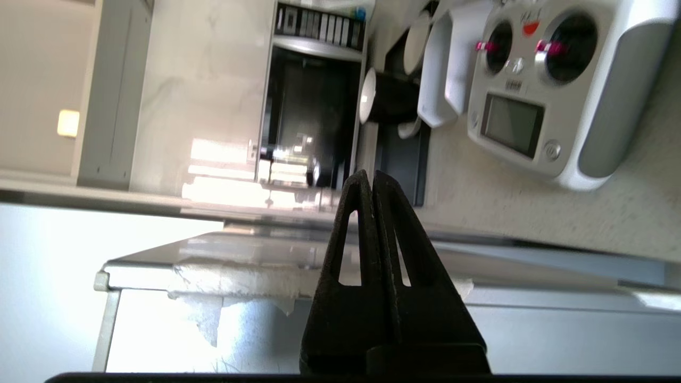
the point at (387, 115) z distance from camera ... 60.9 cm.
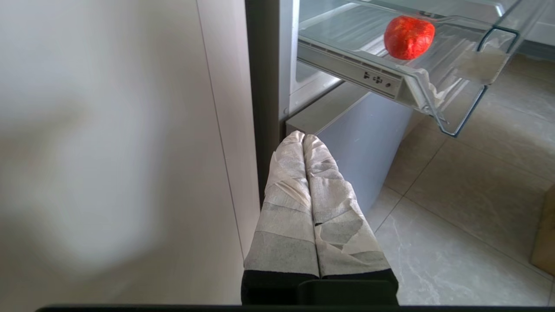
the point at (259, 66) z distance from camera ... 41.0 cm.
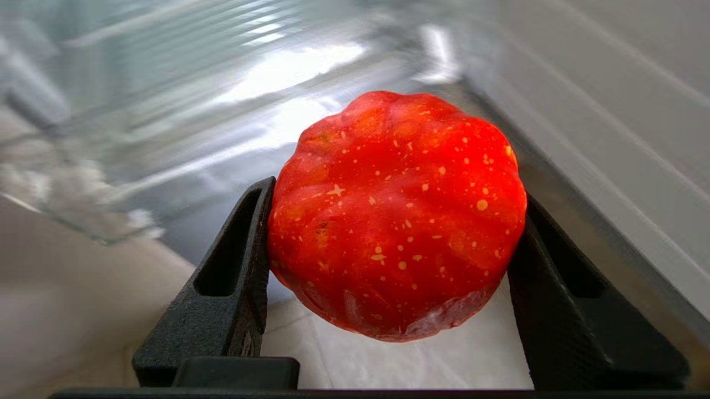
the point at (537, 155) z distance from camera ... 33.7 cm.
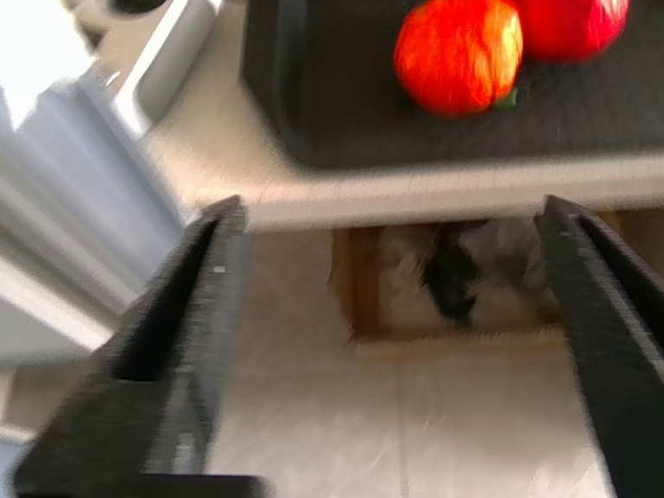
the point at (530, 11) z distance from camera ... 33.1 cm.
